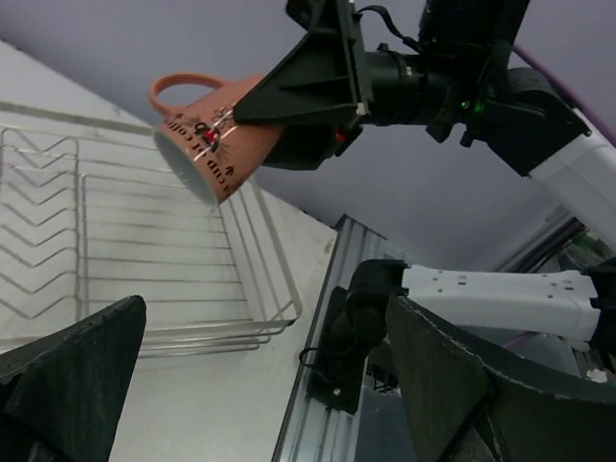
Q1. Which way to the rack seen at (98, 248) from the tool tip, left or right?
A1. From what I can see, left.

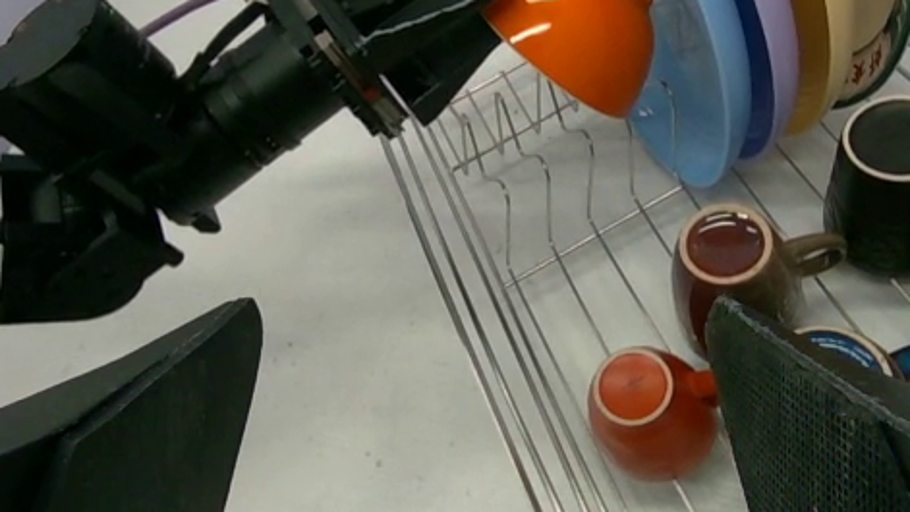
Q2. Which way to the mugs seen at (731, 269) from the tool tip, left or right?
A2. From what I can see, right.

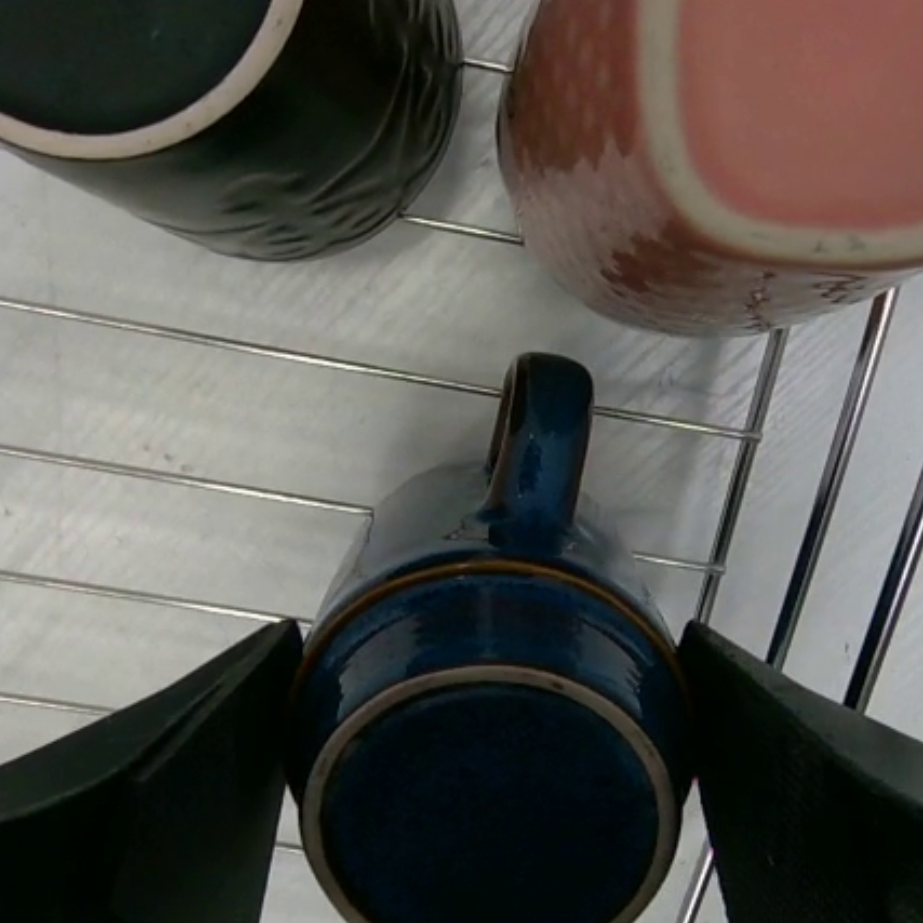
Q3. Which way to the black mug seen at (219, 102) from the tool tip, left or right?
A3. From what I can see, left.

